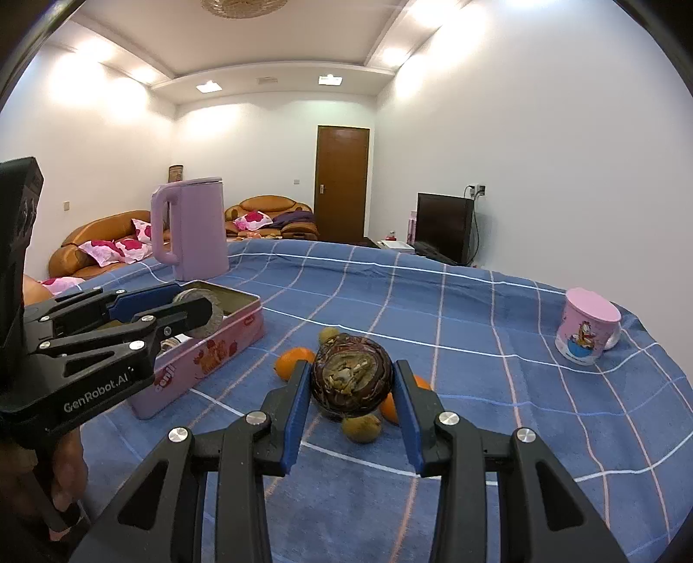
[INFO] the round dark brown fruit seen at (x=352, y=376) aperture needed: 3 cm
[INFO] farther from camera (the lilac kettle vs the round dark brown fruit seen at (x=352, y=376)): the lilac kettle
